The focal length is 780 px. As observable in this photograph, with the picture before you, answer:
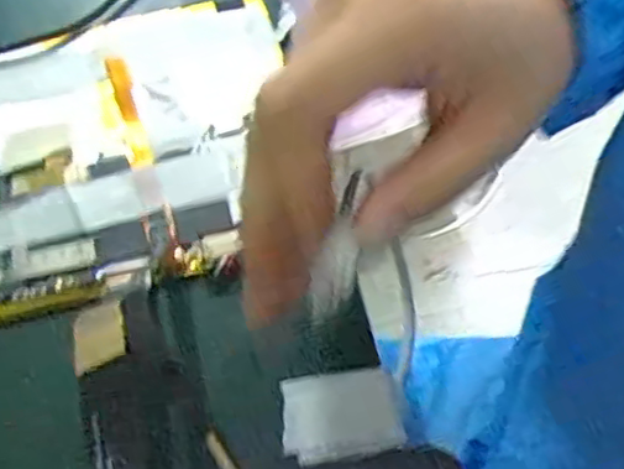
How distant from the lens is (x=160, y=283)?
0.798 ft

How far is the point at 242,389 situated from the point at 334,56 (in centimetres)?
10.3

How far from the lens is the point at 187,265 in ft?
0.805

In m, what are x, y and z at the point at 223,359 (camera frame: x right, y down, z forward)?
(-0.026, 0.037, 0.232)

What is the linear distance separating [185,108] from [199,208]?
0.048 meters

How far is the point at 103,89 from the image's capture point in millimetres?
288

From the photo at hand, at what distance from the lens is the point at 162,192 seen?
256 millimetres

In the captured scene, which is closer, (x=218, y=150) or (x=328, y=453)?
(x=328, y=453)

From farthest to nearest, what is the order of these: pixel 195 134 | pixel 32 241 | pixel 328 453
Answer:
1. pixel 195 134
2. pixel 32 241
3. pixel 328 453

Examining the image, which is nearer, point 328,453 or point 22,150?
point 328,453

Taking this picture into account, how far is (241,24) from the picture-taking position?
0.307 meters

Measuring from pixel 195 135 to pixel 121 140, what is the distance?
0.088 feet

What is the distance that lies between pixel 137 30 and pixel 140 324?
128 mm

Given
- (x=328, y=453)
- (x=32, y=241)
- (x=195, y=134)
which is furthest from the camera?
(x=195, y=134)

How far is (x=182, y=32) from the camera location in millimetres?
303

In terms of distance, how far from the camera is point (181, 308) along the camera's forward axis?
0.240 meters

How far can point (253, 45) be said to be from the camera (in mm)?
302

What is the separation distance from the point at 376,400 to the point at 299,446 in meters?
0.025

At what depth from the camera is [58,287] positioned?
0.795 ft

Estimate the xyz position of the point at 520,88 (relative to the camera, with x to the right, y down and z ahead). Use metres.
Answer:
(0.052, -0.036, 0.194)

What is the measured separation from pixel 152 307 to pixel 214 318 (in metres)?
0.020

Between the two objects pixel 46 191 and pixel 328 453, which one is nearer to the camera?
pixel 328 453

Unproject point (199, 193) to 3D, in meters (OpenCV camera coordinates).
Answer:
(-0.037, -0.014, 0.258)
